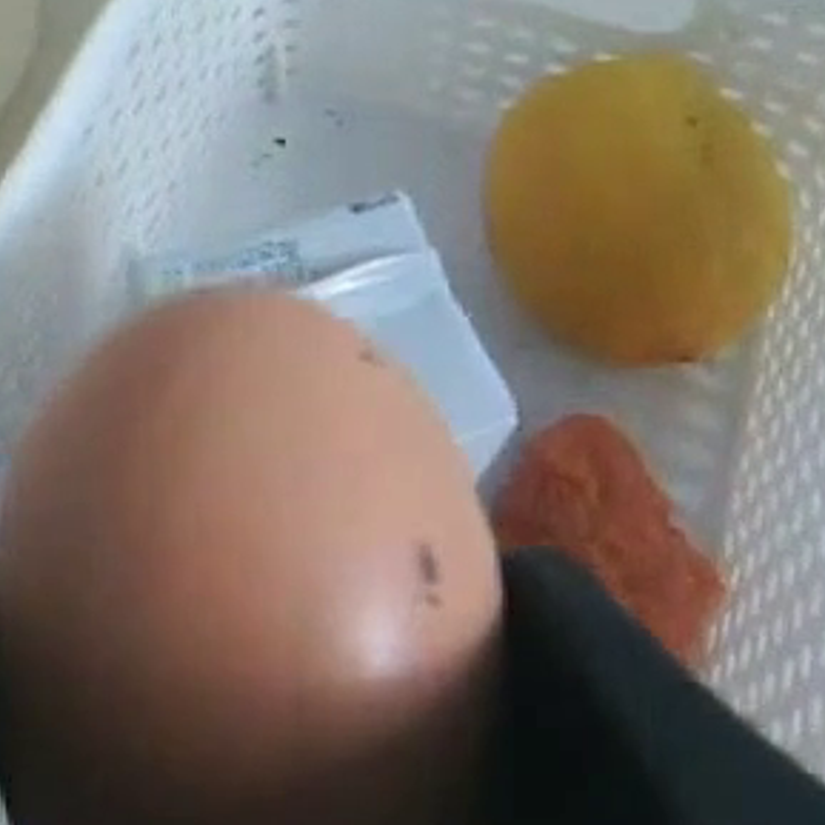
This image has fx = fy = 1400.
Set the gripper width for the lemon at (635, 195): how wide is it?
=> about 5.9 cm
